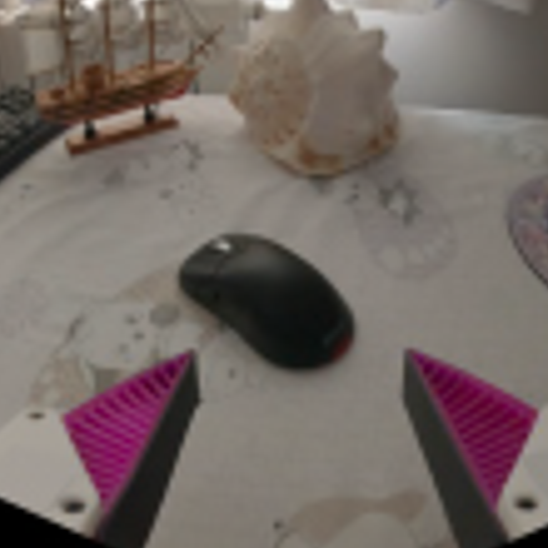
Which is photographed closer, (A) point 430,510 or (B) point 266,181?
(A) point 430,510

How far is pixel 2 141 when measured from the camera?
387 mm

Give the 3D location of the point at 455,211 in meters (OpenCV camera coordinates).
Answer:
(0.163, -0.052, 0.366)

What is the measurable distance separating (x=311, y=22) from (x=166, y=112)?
0.221 metres

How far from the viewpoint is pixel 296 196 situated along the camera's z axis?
37.9cm

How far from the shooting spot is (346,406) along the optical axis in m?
0.242

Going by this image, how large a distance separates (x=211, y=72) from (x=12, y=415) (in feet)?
1.973

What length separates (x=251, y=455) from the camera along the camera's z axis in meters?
0.220

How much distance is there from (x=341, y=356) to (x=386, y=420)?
0.051 m

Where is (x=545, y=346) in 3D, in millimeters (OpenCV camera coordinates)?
(186, 59, 259)

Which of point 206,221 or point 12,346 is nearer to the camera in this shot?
point 12,346

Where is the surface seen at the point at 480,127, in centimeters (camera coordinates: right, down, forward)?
(26.3, -17.9, 48.6)

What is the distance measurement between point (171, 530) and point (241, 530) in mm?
35

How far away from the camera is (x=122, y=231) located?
1.122ft

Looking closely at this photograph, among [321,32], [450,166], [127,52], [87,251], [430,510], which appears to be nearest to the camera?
[430,510]

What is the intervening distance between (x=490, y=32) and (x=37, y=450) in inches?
33.56

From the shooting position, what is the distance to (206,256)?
0.293m

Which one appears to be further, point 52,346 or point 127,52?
point 127,52

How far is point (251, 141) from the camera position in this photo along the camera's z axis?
447 mm

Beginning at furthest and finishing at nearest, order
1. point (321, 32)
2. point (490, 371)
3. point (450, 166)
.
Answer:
point (450, 166), point (321, 32), point (490, 371)

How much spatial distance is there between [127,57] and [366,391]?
1.246ft

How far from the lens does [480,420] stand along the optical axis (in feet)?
0.347

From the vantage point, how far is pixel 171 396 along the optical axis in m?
0.127
